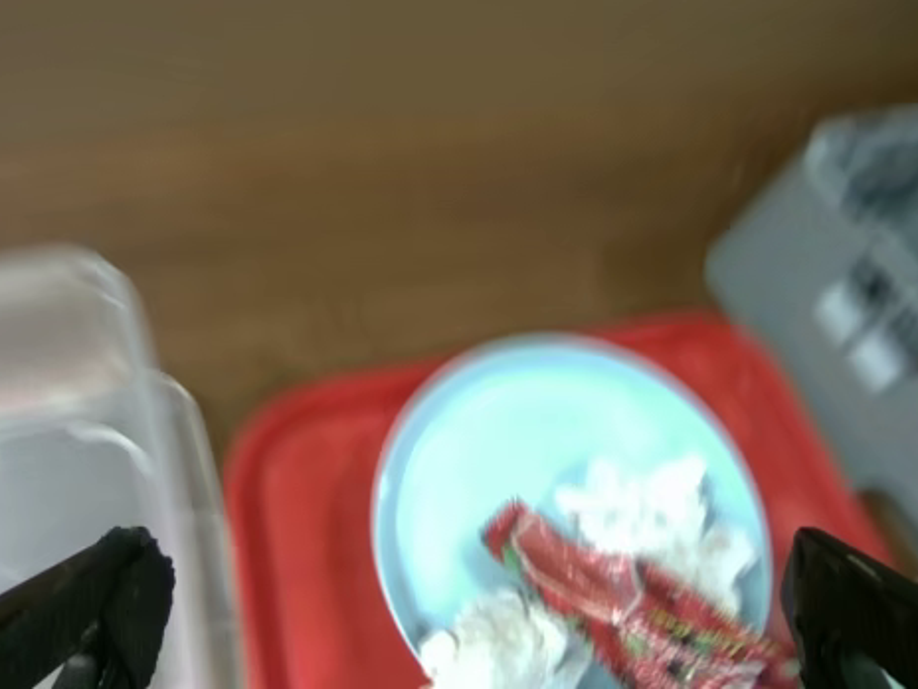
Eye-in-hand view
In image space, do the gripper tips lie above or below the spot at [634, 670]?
above

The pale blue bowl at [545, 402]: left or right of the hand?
right

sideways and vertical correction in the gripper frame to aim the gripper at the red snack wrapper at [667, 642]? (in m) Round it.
0.08 metres right and 0.16 metres down

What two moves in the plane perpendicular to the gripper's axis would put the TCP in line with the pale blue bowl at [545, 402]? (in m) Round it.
0.04 metres right and 0.11 metres down

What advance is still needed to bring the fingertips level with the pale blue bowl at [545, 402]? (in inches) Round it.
around 8 inches

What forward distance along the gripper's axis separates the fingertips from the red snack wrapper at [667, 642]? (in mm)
around 109 millimetres

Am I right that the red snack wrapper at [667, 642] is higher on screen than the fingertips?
no

